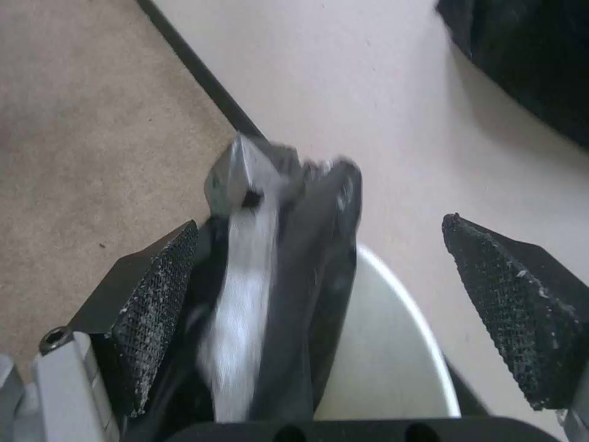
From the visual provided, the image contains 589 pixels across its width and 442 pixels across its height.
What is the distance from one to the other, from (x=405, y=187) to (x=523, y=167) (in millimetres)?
170

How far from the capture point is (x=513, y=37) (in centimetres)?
32.0

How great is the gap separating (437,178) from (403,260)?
0.138m

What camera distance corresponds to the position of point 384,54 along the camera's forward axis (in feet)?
1.577

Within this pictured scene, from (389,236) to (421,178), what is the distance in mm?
110

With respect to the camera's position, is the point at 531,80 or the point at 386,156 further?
the point at 386,156

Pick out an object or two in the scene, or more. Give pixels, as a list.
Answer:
- trash bag (288, 271)
- bin (380, 361)

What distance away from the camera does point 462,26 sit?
37.5cm

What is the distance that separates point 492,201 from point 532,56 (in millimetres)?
160

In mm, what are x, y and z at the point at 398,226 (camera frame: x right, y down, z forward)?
(188, 7, 546)

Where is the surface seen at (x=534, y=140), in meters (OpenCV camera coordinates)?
(0.300, -0.077, 0.371)

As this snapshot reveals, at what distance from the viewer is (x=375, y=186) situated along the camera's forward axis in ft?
1.838

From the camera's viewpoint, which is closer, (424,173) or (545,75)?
(545,75)

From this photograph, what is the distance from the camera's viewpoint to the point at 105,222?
555 millimetres

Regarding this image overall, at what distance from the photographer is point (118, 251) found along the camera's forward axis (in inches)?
20.98

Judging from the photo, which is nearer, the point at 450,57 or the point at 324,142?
the point at 450,57

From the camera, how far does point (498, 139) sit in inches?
15.66

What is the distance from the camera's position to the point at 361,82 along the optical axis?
0.524 metres
